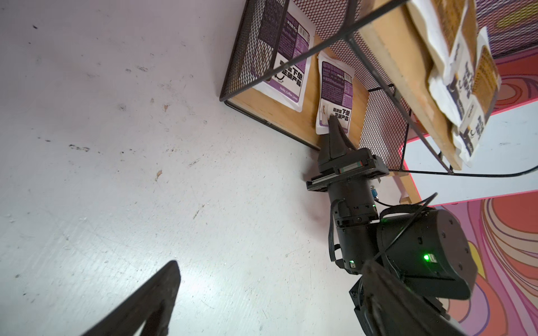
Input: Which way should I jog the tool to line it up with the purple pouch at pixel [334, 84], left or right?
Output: right
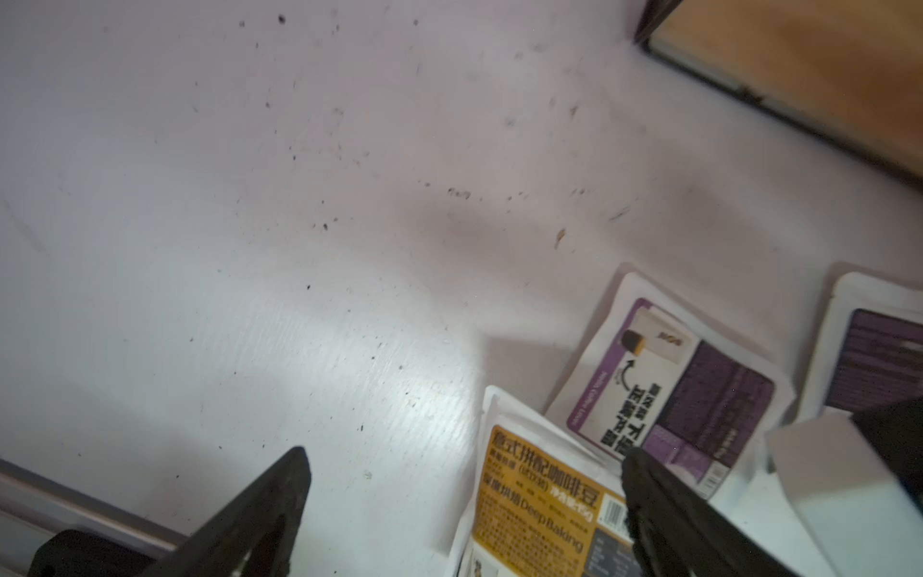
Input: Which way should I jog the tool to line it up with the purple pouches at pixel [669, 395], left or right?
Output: right
